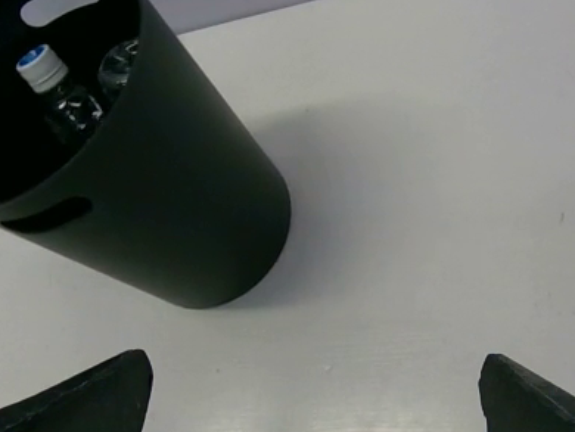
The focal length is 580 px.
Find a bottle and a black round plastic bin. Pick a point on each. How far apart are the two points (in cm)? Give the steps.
Bottle: at (120, 58), depth ~ 45.0 cm
Black round plastic bin: at (168, 202), depth ~ 40.3 cm
Difference in the image plane ~ 13.2 cm
Depth difference = 45.0 - 40.3 = 4.7 cm
Distance = sqrt(difference in the image plane**2 + depth difference**2) = sqrt(13.2**2 + 4.7**2) = 14.0 cm
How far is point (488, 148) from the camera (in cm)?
51.8
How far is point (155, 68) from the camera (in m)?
0.354
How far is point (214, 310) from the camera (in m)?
0.561
